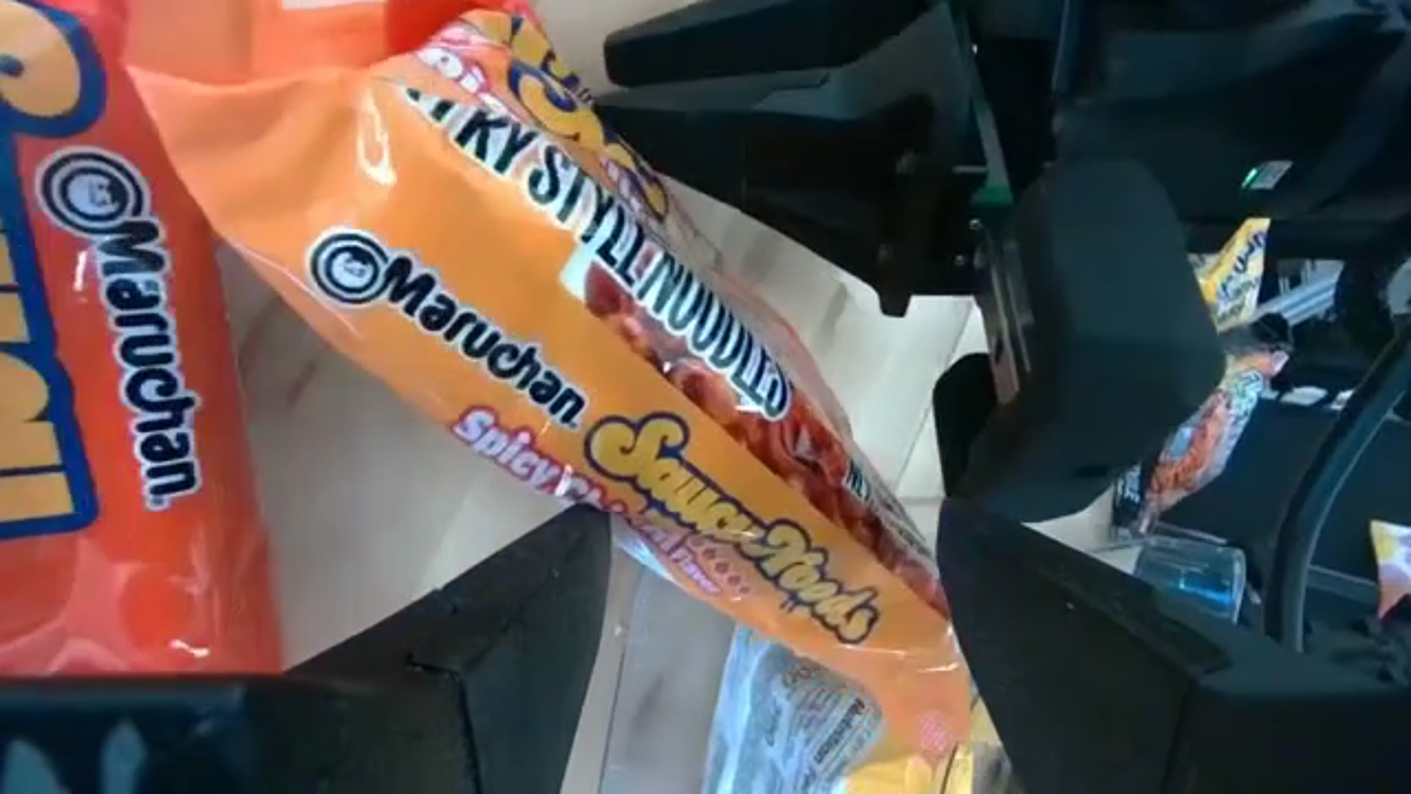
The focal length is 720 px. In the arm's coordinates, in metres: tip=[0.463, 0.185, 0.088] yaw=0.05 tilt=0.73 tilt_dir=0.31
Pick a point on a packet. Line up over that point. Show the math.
Packet: at (660, 420)
Where the gripper would land: (760, 522)
Error right in the picture ≈ -0.015 m
Error up in the picture ≈ 0.018 m
Picture right, in the arm's axes = (cos(yaw), sin(yaw)) = (cos(0.05), sin(0.05)) = (0.999, 0.050)
Picture up, in the arm's axes = (-sin(yaw), cos(yaw)) = (-0.050, 0.999)
Move = error right × picture right + error up × picture up = -0.015 × (0.999, 0.050) + 0.018 × (-0.050, 0.999) = (-0.016, 0.017) m
Goal = tip + move = (0.463, 0.185) + (-0.016, 0.017) = (0.447, 0.202) m
Length of the move = √((-0.016)² + 0.017²) = 0.023 m
Lined up before the move (within 0.02 m)? 0.023 ≥ 0.02, so no
